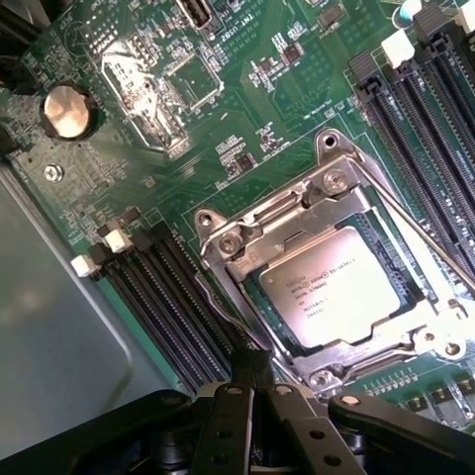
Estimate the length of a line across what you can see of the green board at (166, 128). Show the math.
True span ~ 15.0 cm
Endpoints: (5, 128), (371, 128)
Span in pixels = 371 - 5 = 366 px
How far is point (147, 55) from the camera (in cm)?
14.5
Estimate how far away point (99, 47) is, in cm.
14.8
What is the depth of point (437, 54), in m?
0.113
